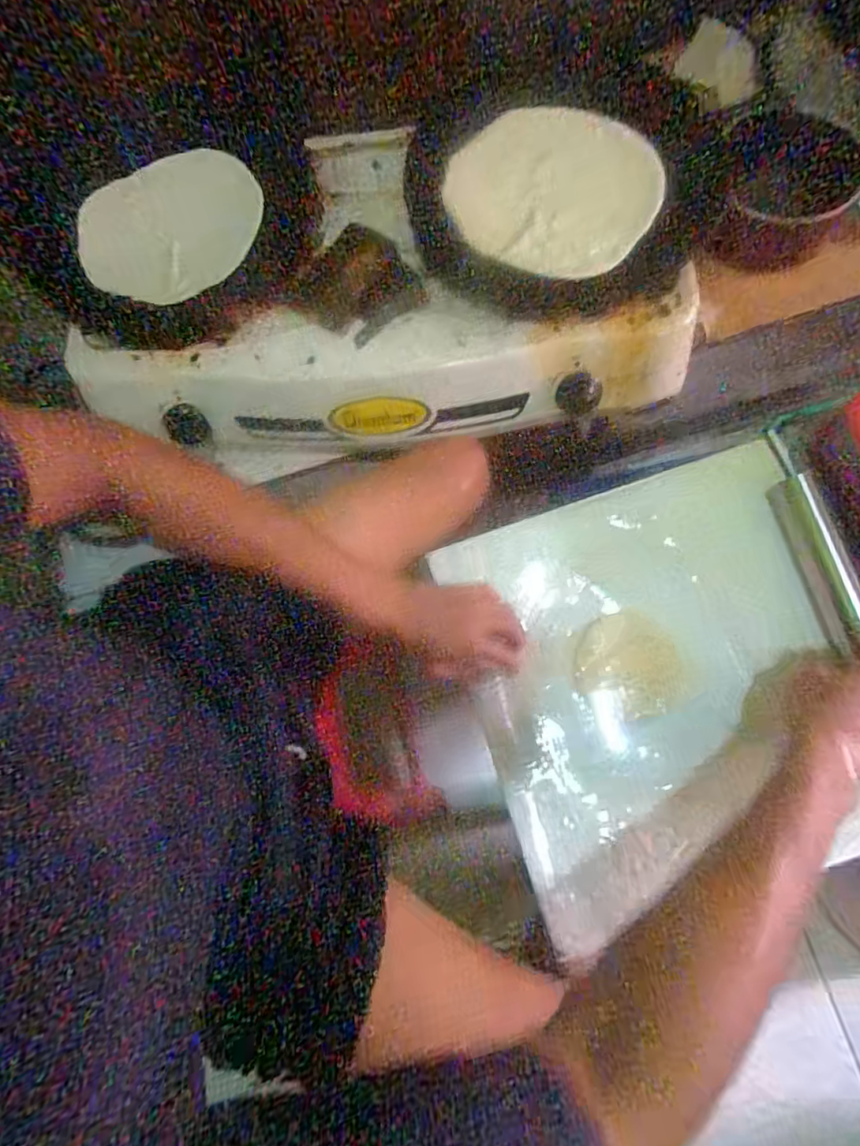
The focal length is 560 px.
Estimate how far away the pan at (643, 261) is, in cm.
60.9
